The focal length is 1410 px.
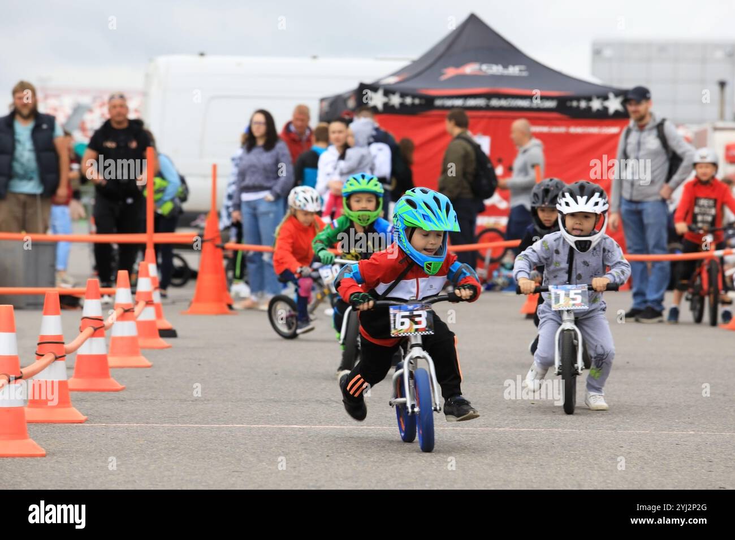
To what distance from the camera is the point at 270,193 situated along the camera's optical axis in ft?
54.1

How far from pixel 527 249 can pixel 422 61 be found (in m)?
14.2

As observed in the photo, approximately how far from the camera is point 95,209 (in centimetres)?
1661

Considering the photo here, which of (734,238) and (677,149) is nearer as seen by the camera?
(677,149)

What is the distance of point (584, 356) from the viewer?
883cm

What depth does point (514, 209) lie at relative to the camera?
18000 mm

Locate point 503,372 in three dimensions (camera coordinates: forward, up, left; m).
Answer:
(10.89, -0.79, -1.05)

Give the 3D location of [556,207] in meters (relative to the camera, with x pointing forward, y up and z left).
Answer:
(10.51, 0.46, -1.40)

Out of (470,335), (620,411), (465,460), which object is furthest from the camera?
(470,335)

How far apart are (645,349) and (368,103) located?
8875 mm

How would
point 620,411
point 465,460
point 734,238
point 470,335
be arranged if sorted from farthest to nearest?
point 734,238 → point 470,335 → point 620,411 → point 465,460

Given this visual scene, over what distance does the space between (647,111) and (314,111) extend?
976 centimetres

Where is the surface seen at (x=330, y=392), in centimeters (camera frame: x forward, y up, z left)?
(960, -83, 25)

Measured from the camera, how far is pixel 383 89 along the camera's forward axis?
2105 centimetres

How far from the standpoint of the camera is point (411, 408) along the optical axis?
282 inches

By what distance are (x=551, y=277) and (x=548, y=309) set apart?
0.71 ft

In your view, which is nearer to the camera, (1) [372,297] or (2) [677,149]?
(1) [372,297]

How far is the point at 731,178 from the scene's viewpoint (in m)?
23.5

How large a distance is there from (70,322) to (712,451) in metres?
9.04

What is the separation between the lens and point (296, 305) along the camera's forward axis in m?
13.3

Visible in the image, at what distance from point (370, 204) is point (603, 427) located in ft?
9.03

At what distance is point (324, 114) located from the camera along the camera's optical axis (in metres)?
22.3

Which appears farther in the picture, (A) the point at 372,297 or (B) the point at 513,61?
(B) the point at 513,61
